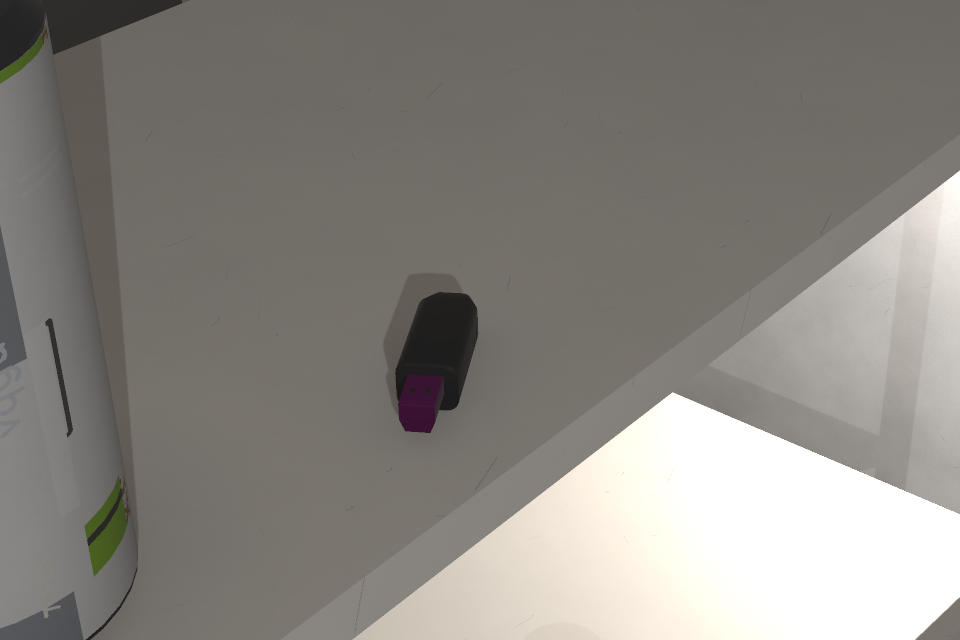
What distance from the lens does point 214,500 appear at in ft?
1.19

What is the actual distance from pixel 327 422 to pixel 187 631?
0.07 meters

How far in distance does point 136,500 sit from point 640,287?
0.14 m

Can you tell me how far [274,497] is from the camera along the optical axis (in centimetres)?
36.2

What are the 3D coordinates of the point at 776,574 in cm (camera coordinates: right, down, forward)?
(11.9, 10.2, 68.8)

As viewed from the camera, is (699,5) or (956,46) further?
(699,5)

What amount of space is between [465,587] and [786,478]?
15.3 cm

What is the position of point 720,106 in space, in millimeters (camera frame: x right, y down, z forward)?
(72, -64, 518)

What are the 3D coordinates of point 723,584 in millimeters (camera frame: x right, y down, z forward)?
(97, 105, 684)

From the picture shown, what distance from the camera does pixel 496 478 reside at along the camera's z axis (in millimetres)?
366

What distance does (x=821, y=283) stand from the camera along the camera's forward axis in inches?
36.12

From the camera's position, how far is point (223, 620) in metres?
0.33

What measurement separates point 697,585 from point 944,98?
0.24 metres

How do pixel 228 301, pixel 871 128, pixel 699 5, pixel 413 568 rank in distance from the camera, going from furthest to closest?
pixel 699 5, pixel 871 128, pixel 228 301, pixel 413 568

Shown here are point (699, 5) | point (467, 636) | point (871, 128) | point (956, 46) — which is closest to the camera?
point (871, 128)

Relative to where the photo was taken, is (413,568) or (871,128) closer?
(413,568)

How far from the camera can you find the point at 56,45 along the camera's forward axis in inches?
41.07

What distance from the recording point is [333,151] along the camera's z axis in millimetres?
500

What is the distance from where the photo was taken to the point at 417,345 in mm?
388

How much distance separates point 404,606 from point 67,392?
1.300ft

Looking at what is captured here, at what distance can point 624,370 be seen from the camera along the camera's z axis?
0.40 metres
